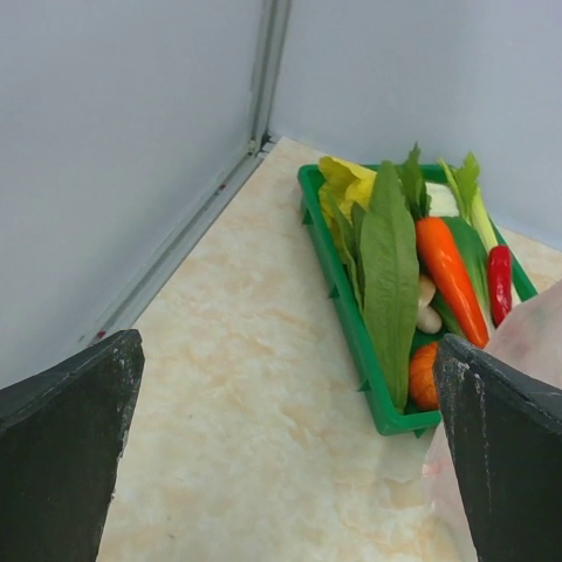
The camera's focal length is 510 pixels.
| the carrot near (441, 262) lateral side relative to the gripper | right |
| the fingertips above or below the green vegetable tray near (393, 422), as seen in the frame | above |
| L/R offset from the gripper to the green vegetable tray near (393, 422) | right 10.1 cm |
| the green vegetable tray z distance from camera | 46.4 cm |
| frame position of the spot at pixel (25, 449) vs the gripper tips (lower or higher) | lower |
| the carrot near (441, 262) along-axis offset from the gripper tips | 29.5 cm |
